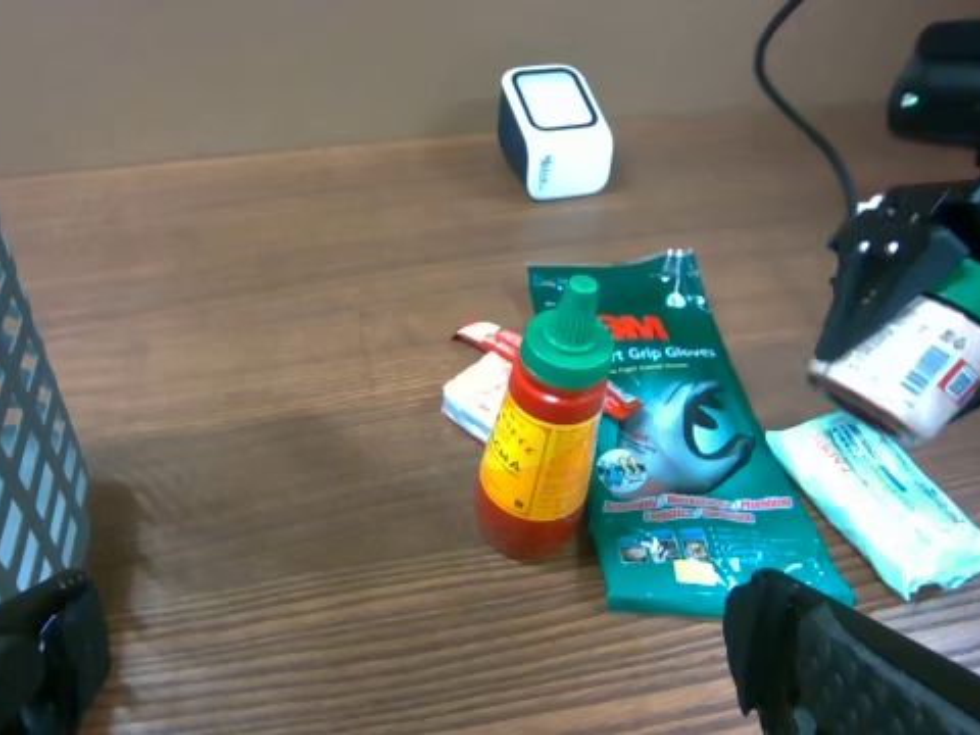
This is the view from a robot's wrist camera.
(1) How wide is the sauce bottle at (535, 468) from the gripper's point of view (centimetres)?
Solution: I'd say 5 cm.
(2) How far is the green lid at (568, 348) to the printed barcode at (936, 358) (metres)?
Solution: Looks like 0.19 m.
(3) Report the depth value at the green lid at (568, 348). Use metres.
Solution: Its depth is about 0.29 m.
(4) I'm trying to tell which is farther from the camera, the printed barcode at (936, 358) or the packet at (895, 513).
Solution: The packet is the more distant one.
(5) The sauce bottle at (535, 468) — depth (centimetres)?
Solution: That's 33 cm.
